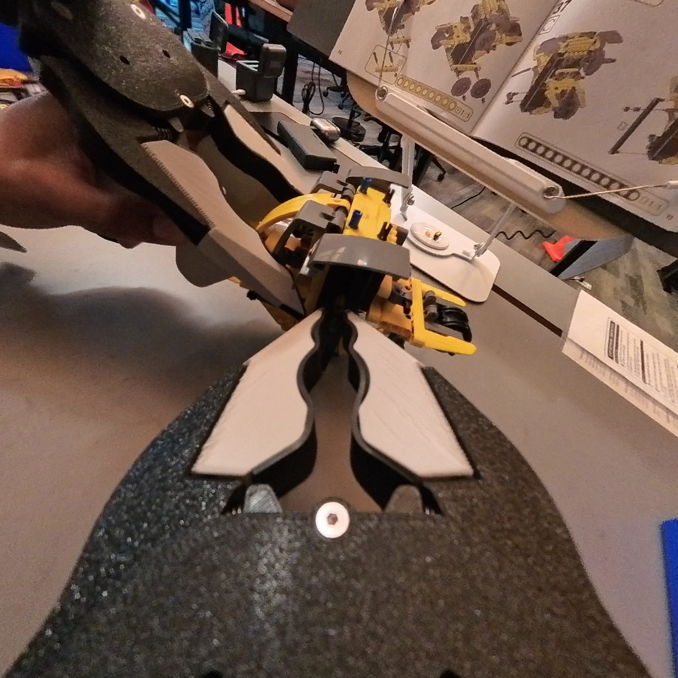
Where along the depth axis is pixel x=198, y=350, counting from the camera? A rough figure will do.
21 centimeters

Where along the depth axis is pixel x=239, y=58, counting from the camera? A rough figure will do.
227 centimeters

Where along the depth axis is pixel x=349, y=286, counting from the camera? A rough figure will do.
15 centimeters

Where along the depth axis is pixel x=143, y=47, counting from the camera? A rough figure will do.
13 centimeters

